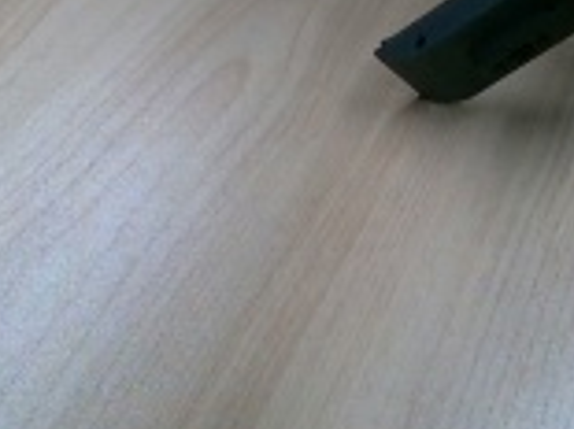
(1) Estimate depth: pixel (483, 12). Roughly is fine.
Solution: The depth of pixel (483, 12) is 16 centimetres.
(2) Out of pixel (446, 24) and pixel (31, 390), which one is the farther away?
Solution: Between pixel (446, 24) and pixel (31, 390), the one lying at greater depth is pixel (446, 24).
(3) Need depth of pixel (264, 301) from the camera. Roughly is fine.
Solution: Pixel (264, 301) is at a depth of 16 centimetres.
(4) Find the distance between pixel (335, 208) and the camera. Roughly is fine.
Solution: Seen from the camera, pixel (335, 208) lies at a depth of 17 centimetres.
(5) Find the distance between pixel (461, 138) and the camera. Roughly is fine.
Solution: The depth at pixel (461, 138) is 18 centimetres.
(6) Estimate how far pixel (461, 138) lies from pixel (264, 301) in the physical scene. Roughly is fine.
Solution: Measured point to point, pixel (264, 301) and pixel (461, 138) are 6 centimetres apart.
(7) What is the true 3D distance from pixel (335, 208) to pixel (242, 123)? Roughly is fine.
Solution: The straight-line distance between pixel (335, 208) and pixel (242, 123) is 3 centimetres.
